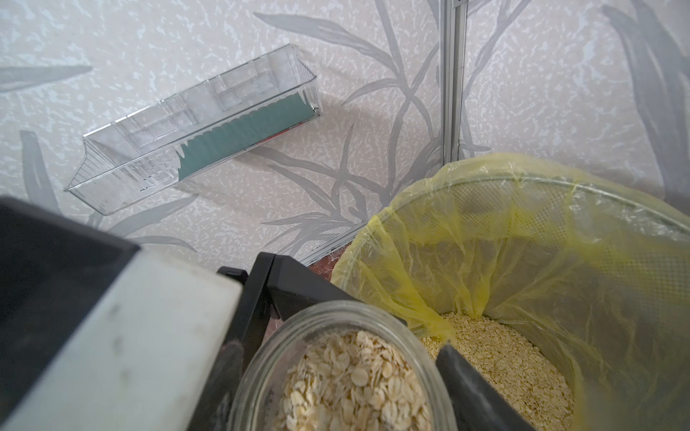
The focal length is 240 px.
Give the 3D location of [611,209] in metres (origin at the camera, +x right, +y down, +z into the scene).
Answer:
(0.219, -0.006, 0.193)

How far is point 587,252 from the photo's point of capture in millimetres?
219

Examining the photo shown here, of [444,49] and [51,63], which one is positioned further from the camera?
[444,49]

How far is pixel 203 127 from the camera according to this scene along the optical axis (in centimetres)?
41.0

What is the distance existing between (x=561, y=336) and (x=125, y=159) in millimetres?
677

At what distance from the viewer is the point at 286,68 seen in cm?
41.7

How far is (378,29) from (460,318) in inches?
19.34

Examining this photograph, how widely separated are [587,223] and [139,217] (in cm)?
66.3

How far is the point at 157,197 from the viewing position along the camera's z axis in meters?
0.469

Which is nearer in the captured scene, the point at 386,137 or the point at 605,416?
the point at 605,416

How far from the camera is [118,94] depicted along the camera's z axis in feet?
1.186

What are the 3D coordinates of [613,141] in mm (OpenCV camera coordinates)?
(382, -97, 333)

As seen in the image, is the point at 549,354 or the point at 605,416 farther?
the point at 549,354

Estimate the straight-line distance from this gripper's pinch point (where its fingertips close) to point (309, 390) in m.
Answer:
0.017

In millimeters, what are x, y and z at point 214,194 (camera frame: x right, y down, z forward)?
(-255, -43, 504)

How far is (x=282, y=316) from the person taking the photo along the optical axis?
13.5cm

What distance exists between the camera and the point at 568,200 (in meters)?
0.213

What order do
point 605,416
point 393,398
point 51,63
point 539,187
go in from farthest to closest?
point 51,63 > point 605,416 > point 539,187 > point 393,398

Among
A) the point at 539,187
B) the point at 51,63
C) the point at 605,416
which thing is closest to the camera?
the point at 539,187

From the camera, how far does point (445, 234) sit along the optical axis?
0.283m

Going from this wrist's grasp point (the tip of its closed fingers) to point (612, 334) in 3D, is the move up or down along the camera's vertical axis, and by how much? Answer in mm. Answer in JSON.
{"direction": "down", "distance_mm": 53}

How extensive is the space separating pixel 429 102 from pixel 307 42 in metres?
0.303

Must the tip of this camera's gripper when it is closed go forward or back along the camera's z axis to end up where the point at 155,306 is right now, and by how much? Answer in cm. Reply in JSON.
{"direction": "back", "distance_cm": 5.3}

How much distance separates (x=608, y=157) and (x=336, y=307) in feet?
1.562

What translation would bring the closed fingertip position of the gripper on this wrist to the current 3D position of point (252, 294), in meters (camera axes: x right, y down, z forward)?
(-0.041, -0.016, 0.021)

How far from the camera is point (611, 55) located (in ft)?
0.976

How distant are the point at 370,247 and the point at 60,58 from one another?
464mm
